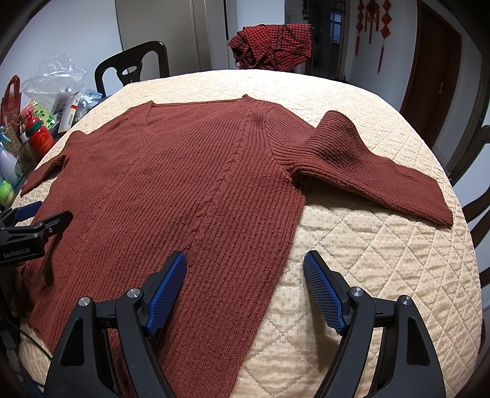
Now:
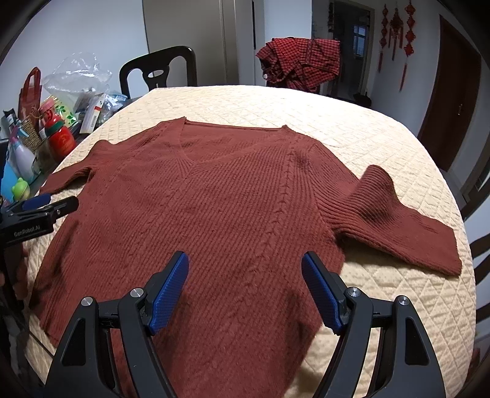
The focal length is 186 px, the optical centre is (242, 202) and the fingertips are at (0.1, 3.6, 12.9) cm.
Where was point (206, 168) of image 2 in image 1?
[166, 137]
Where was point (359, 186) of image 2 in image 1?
[315, 130]
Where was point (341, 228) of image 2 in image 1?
[297, 167]
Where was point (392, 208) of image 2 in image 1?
[358, 152]
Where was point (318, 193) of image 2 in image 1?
[274, 142]
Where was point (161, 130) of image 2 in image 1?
[130, 114]
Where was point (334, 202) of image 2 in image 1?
[290, 147]
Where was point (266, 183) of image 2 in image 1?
[221, 140]
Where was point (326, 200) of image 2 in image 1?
[281, 146]
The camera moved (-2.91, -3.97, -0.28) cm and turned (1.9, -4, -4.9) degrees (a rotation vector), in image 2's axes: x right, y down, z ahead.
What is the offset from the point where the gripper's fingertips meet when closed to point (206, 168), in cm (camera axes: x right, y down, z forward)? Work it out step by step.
Same point in image 1: (166, 137)
Lens distortion: too large to triangulate
Depth: about 21.5 cm
Right of the camera: about -4.3 cm
Down from the camera: about -4.0 cm
From the fingertips = (right, down, depth) - fingertips = (-4.3, -4.0, 21.5) - (0.1, 3.6, 12.9) = (-4.4, -7.6, 8.6) cm
Between the fingers? no
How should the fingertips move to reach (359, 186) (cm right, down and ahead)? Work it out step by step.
Same point in image 1: (315, 130)
Lens distortion: too large to triangulate
Depth: about 15.6 cm
Right of the camera: about 11.4 cm
Down from the camera: about -1.6 cm
From the fingertips = (right, down, depth) - fingertips = (11.4, -1.6, 15.6) - (0.1, 3.6, 12.9) = (11.3, -5.2, 2.7) cm
Between the fingers? no
